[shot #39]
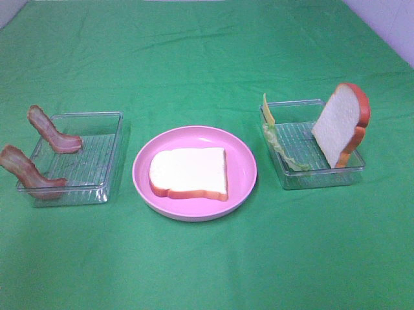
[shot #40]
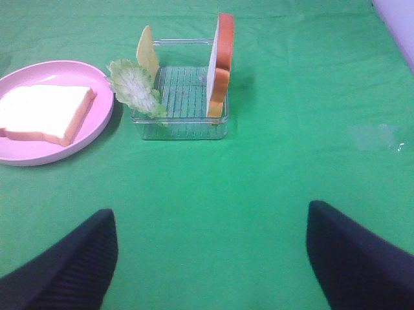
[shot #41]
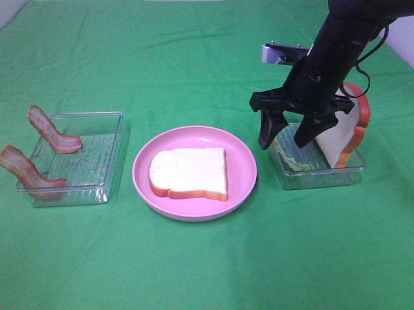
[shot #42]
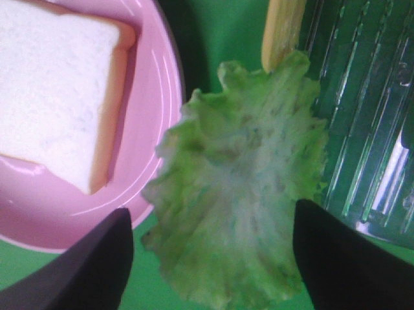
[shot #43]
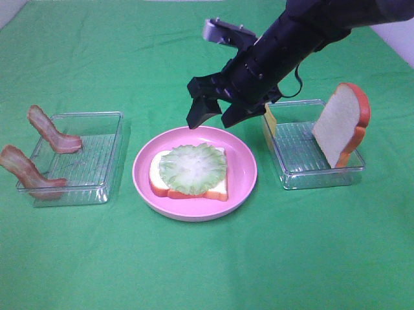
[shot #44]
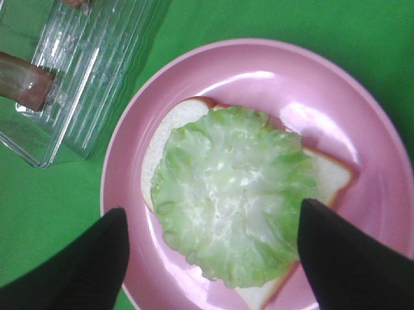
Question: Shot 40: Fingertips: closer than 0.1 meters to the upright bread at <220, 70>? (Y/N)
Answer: N

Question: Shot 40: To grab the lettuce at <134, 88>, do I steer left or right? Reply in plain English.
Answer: Left, I think.

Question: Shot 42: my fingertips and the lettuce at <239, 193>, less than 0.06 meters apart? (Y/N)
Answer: Y

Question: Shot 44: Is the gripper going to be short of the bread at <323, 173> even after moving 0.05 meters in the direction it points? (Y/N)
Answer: Y

